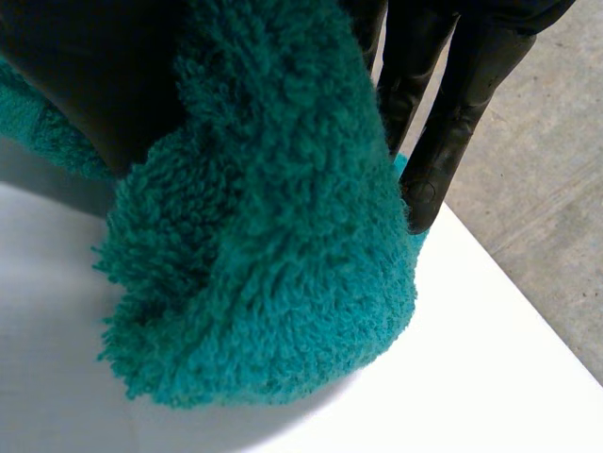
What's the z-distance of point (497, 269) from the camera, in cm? 49.5
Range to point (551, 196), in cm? 50.3
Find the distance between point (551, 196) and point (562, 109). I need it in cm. 12.4
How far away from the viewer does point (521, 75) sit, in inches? 21.7
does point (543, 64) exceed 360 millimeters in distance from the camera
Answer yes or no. Yes
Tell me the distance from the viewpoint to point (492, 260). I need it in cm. 51.6
